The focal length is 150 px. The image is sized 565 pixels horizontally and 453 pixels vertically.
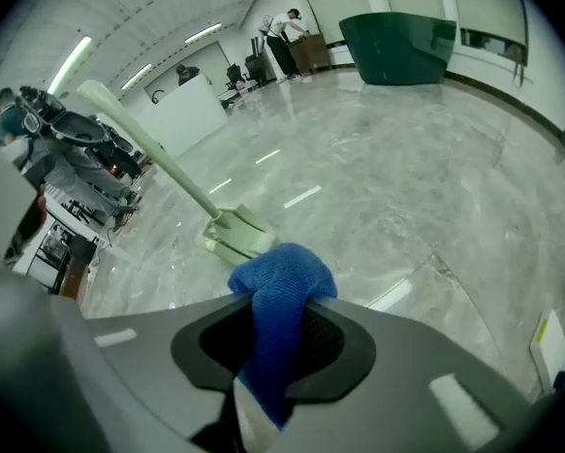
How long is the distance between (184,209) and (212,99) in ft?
4.182

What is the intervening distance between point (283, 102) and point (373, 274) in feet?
4.460

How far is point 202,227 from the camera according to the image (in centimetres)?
41.8

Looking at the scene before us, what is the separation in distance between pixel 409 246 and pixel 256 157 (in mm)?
549

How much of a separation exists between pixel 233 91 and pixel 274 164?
664.2 cm

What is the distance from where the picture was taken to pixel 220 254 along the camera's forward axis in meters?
0.215

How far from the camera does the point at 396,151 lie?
31.3cm

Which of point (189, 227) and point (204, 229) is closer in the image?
point (204, 229)

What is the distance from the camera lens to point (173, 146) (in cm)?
117.0

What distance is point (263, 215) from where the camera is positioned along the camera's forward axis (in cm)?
34.9

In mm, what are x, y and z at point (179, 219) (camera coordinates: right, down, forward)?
(-399, -23, 500)

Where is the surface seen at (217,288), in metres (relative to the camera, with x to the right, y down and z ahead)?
(-0.137, 0.133, 0.286)

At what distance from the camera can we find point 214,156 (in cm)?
74.1

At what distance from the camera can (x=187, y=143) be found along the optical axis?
1207 millimetres

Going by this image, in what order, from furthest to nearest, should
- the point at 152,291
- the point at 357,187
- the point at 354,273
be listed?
the point at 152,291
the point at 357,187
the point at 354,273

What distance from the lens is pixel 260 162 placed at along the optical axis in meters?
0.501

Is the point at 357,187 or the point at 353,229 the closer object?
the point at 353,229

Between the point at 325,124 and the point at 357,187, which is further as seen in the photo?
the point at 325,124

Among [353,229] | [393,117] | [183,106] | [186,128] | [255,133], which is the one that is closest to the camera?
[353,229]

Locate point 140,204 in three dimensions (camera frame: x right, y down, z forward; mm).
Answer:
(-1223, -176, 948)

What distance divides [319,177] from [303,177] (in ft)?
0.136

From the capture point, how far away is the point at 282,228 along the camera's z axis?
12.21 inches

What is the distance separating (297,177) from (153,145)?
0.327 metres
